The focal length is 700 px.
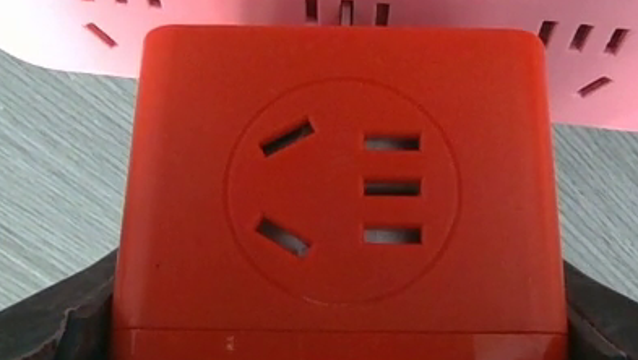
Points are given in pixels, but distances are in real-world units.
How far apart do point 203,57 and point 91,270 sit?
38 mm

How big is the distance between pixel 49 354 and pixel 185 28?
1.95 inches

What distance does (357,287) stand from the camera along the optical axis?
3.62 inches

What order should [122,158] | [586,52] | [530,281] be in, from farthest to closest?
[122,158] > [586,52] > [530,281]

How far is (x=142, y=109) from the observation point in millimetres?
102

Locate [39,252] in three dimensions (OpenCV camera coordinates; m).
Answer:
(-0.091, 0.023, 0.236)

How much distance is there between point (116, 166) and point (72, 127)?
1.7 centimetres

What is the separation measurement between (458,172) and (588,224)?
120mm

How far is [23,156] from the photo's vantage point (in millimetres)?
209

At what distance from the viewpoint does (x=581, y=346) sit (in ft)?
0.278

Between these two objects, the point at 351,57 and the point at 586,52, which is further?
the point at 586,52

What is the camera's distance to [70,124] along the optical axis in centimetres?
19.9

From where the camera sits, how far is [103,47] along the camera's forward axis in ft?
0.456

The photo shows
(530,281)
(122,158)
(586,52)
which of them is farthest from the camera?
(122,158)

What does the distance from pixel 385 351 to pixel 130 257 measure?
3.6 centimetres

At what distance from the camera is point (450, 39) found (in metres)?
0.102

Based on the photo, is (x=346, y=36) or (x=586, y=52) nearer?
(x=346, y=36)

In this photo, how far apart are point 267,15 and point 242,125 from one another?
35mm

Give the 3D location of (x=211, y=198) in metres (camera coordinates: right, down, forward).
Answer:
(-0.014, 0.002, 0.096)

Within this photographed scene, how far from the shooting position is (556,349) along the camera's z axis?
0.090m

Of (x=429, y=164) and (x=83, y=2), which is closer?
(x=429, y=164)

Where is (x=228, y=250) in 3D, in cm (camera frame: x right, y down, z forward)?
(-1.2, 0.9, 9.4)

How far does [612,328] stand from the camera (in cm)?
8.5
